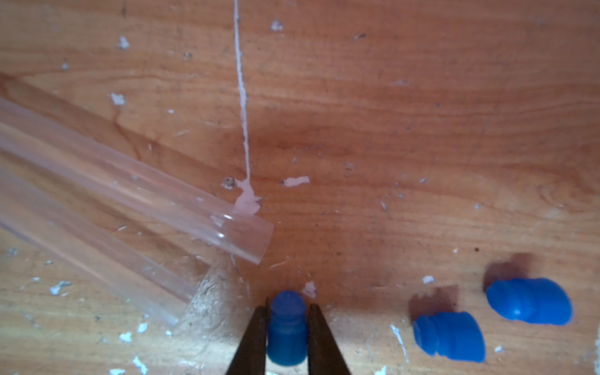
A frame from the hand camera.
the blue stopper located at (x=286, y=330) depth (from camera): 8.7cm
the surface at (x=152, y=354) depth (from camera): 9.9cm
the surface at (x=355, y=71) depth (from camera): 9.1cm
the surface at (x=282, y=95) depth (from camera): 9.0cm
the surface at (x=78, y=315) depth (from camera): 9.4cm
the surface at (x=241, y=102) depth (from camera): 8.9cm
